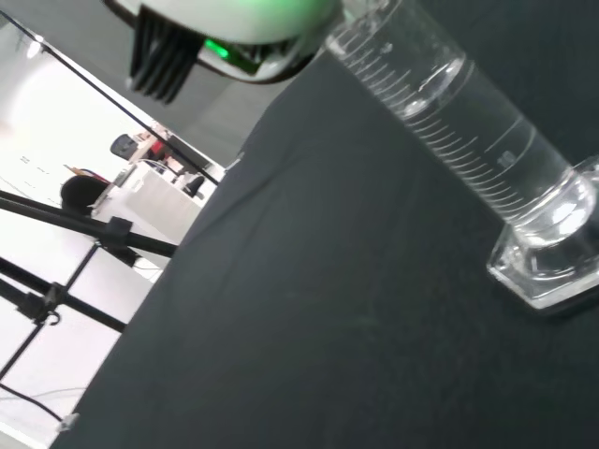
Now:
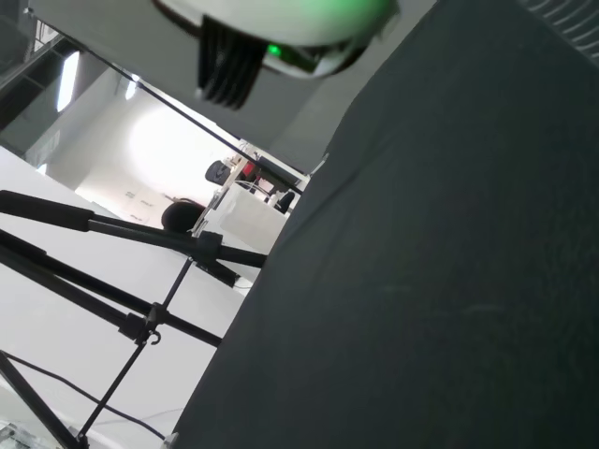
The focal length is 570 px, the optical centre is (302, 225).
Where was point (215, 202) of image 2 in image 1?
[121, 179]
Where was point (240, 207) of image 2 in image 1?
[147, 187]
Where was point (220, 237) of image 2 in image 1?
[130, 223]
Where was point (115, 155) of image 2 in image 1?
[11, 117]
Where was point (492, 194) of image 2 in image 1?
[383, 225]
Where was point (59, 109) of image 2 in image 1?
out of view
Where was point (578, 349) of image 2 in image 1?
[428, 362]
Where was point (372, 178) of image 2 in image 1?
[284, 188]
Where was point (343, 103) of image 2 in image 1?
[260, 95]
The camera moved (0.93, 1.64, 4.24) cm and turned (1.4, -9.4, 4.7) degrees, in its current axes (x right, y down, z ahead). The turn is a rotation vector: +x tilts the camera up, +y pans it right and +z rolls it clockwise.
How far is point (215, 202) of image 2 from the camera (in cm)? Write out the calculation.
In image 1: (121, 179)
Lens distortion: small
With the camera's turn undone = (121, 179) rotated by (-1.4, 9.4, -4.7) degrees = (217, 205)
Shift in y = 205 - 202 = 3 px, too small to triangulate
Estimated depth ~ 272.3 cm
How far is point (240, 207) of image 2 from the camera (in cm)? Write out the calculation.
In image 1: (147, 187)
Lens distortion: small
With the camera's turn undone = (147, 187) rotated by (-1.4, 9.4, -4.7) degrees = (242, 211)
Shift in y = 211 - 207 = 4 px, too small to triangulate
Estimated depth ~ 269.3 cm
